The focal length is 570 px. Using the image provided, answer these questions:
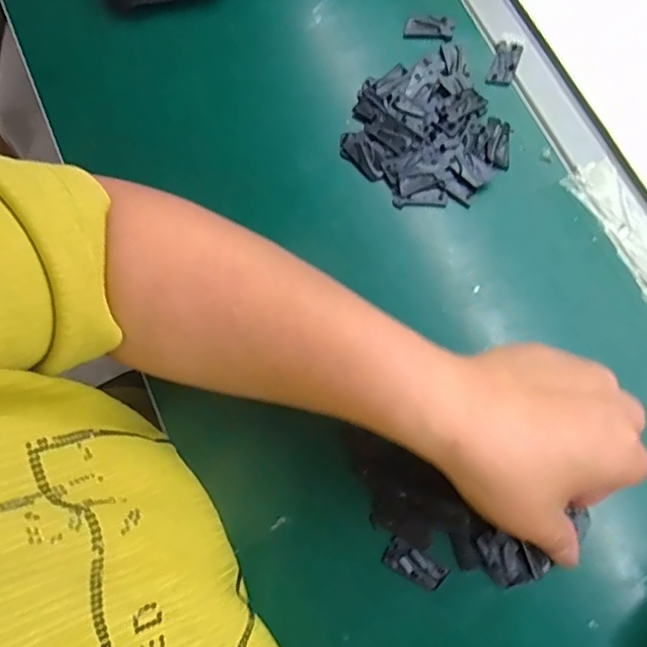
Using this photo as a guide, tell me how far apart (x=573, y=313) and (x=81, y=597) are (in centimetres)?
29.9

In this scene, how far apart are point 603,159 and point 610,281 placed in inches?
3.30

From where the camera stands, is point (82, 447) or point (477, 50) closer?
point (82, 447)

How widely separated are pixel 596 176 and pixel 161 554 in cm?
33.7

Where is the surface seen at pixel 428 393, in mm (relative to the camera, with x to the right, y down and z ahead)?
(46, 31, 249)

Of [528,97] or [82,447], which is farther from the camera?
[528,97]

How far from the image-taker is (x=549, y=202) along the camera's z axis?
0.364 meters

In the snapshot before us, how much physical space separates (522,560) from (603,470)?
8.5 cm

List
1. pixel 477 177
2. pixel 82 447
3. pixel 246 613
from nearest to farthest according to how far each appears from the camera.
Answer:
pixel 82 447
pixel 246 613
pixel 477 177

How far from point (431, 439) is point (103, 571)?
0.452 feet

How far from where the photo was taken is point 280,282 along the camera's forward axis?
0.261 metres

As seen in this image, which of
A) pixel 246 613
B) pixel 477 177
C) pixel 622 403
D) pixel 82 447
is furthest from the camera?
pixel 477 177

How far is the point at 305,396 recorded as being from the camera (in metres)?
0.265

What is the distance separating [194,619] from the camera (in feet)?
0.703

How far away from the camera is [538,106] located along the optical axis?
0.379 meters

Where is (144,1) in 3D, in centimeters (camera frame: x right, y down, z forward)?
(-12.5, -22.6, 39.6)

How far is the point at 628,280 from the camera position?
348 millimetres

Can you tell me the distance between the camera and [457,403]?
0.249 m

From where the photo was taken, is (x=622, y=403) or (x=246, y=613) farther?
(x=622, y=403)

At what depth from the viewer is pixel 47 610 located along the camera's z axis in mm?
176

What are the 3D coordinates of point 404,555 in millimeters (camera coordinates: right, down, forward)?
(45, 129, 315)

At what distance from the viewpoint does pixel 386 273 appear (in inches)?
14.53

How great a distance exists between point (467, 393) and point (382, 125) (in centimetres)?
20.2
